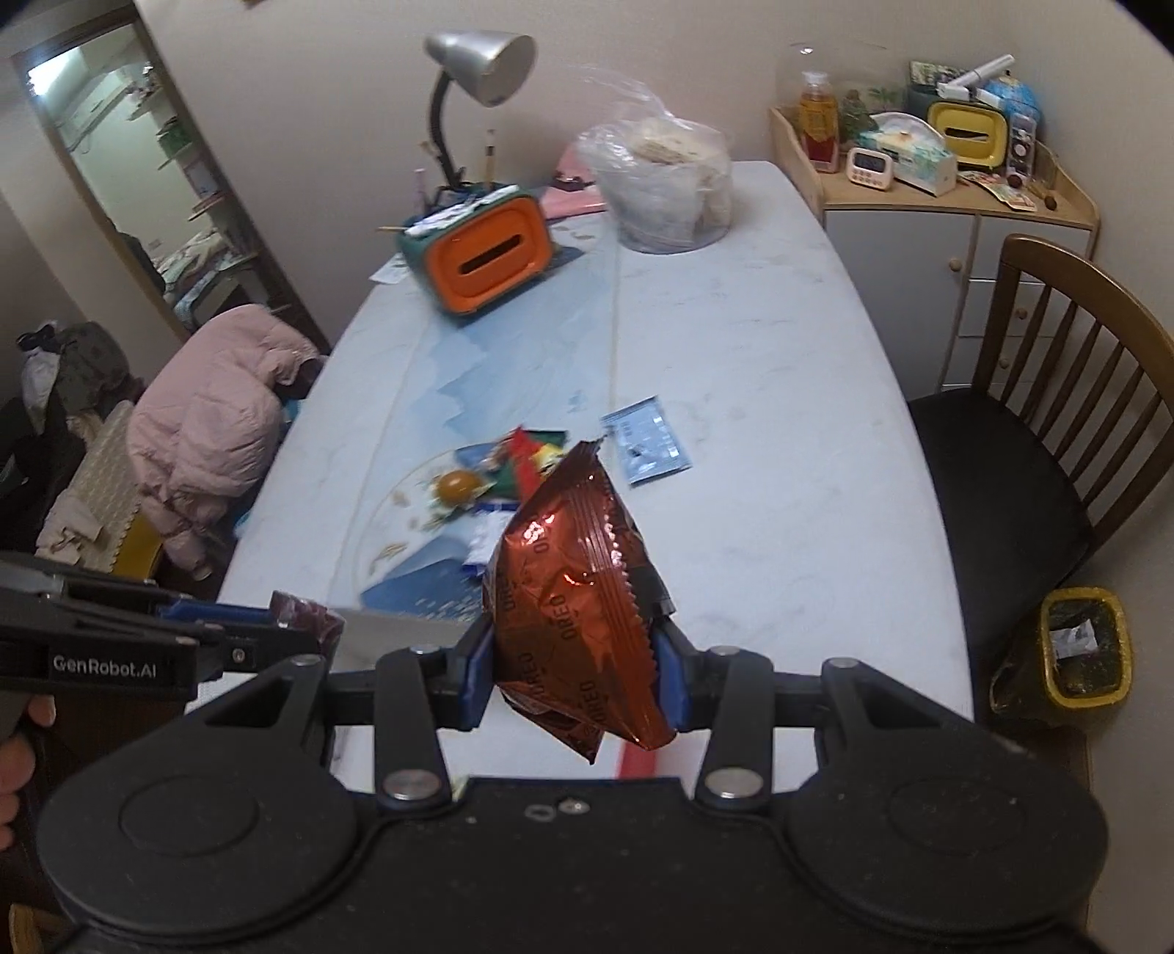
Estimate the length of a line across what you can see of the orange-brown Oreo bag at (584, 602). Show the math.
Real span ~ 4.2 cm
Opposite edges: (492, 616), (664, 590)
Span in pixels = sqrt((664 - 492)**2 + (616 - 590)**2) = 174 px
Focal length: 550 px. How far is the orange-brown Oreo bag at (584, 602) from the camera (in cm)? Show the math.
Distance from the camera = focal length * real span / span in pixels = 550 * 4.2 / 174 = 13.3 cm
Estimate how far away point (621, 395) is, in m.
0.591
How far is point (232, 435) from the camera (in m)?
0.984
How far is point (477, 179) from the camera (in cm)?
102.0
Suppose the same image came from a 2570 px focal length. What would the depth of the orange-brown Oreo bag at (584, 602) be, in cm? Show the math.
Distance from the camera = focal length * real span / span in pixels = 2570 * 4.2 / 174 = 62.0 cm
